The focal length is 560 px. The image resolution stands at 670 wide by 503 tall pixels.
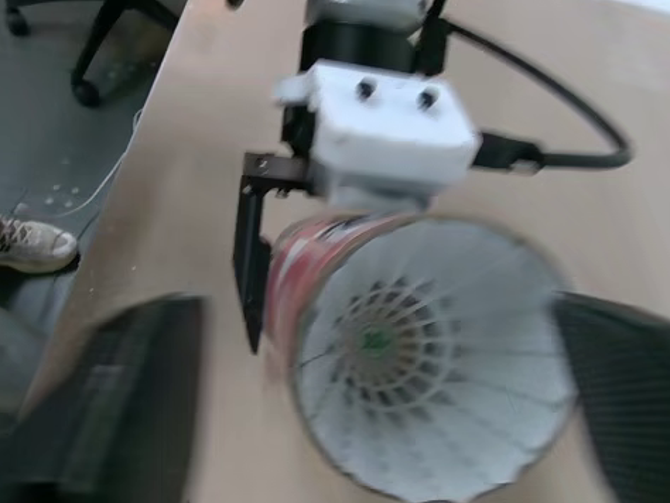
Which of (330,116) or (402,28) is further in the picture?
(402,28)

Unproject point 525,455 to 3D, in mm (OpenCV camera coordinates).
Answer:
(43, 47, 126)

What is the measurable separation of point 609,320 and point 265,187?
0.165 meters

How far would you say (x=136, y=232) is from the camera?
300 millimetres

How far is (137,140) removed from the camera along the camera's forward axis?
1.124 feet

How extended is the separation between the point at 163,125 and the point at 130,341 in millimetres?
311

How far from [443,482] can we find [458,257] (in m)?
0.052

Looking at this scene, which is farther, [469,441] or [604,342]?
[469,441]

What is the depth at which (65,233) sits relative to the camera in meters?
1.131

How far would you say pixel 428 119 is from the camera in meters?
0.171

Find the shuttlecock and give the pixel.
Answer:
(403,345)

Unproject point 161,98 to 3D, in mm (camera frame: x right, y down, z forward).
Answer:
(-116, -103, 371)

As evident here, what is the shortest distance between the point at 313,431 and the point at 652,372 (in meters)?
0.073

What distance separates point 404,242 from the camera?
0.127m

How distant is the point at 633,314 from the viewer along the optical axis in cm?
8.4

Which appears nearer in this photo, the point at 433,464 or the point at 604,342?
the point at 604,342

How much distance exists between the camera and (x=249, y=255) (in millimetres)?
231

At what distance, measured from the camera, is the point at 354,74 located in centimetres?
18.8
